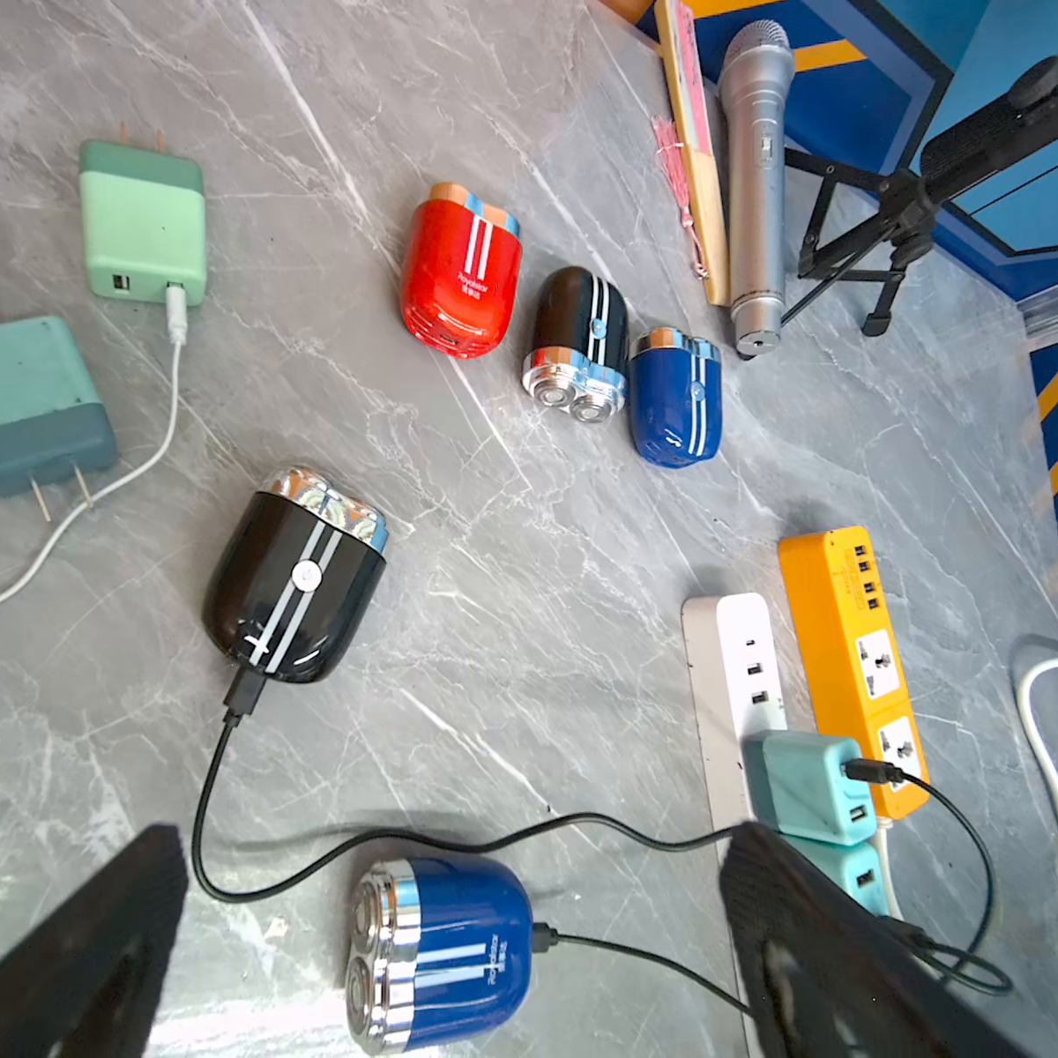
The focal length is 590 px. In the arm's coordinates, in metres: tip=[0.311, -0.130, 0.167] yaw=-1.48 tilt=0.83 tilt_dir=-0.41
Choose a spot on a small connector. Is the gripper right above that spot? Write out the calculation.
Small connector: at (246, 693)
Going straight down, the gripper lands at: (273, 751)
Offset right in the image ≈ -0.014 m
Offset up in the image ≈ 0.020 m
Image right, in the arm's axes = (cos(yaw), sin(yaw)) = (cos(-1.48), sin(-1.48)) = (0.091, -0.996)
Image up, in the arm's axes = (-sin(yaw), cos(yaw)) = (0.996, 0.091)
Move = offset right * image right + offset up * image up = -0.014 * (0.091, -0.996) + 0.020 * (0.996, 0.091) = (0.019, 0.016) m
Goal = tip + move = (0.311, -0.130) + (0.019, 0.016) = (0.330, -0.114) m
Distance to move = sqrt(0.019^2 + 0.016^2) = 0.025 m
Lined up (within 0.02 m)? 0.025 >= 0.02, so no
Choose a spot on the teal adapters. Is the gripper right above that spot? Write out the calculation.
Teal adapters: at (808, 789)
Going straight down, the gripper lands at: (273, 751)
Offset right in the image ≈ 0.228 m
Offset up in the image ≈ -0.022 m
Image right, in the arm's axes = (cos(yaw), sin(yaw)) = (cos(-1.48), sin(-1.48)) = (0.091, -0.996)
Image up, in the arm's axes = (-sin(yaw), cos(yaw)) = (0.996, 0.091)
Move = offset right * image right + offset up * image up = 0.228 * (0.091, -0.996) + (-0.022) * (0.996, 0.091) = (-0.001, -0.229) m
Goal = tip + move = (0.311, -0.130) + (-0.001, -0.229) = (0.310, -0.359) m
Distance to move = sqrt((-0.001)^2 + (-0.229)^2) = 0.229 m
Lined up (within 0.02 m)? 0.229 >= 0.02, so no
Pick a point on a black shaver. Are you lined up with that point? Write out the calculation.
Black shaver: at (294, 578)
Going straight down, the gripper lands at: (273, 751)
Offset right in the image ≈ -0.003 m
Offset up in the image ≈ 0.057 m
Image right, in the arm's axes = (cos(yaw), sin(yaw)) = (cos(-1.48), sin(-1.48)) = (0.091, -0.996)
Image up, in the arm's axes = (-sin(yaw), cos(yaw)) = (0.996, 0.091)
Move = offset right * image right + offset up * image up = -0.003 * (0.091, -0.996) + 0.057 * (0.996, 0.091) = (0.056, 0.008) m
Goal = tip + move = (0.311, -0.130) + (0.056, 0.008) = (0.367, -0.122) m
Distance to move = sqrt(0.056^2 + 0.008^2) = 0.057 m
Lined up (within 0.02 m)? 0.057 >= 0.02, so no
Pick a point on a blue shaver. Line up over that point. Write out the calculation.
Blue shaver: at (438, 952)
Going straight down, the gripper lands at: (273, 751)
Offset right in the image ≈ 0.054 m
Offset up in the image ≈ -0.063 m
Image right, in the arm's axes = (cos(yaw), sin(yaw)) = (cos(-1.48), sin(-1.48)) = (0.091, -0.996)
Image up, in the arm's axes = (-sin(yaw), cos(yaw)) = (0.996, 0.091)
Move = offset right * image right + offset up * image up = 0.054 * (0.091, -0.996) + (-0.063) * (0.996, 0.091) = (-0.058, -0.060) m
Goal = tip + move = (0.311, -0.130) + (-0.058, -0.060) = (0.253, -0.190) m
Distance to move = sqrt((-0.058)^2 + (-0.060)^2) = 0.083 m
Lined up before moving (within 0.02 m)? 0.083 >= 0.02, so no
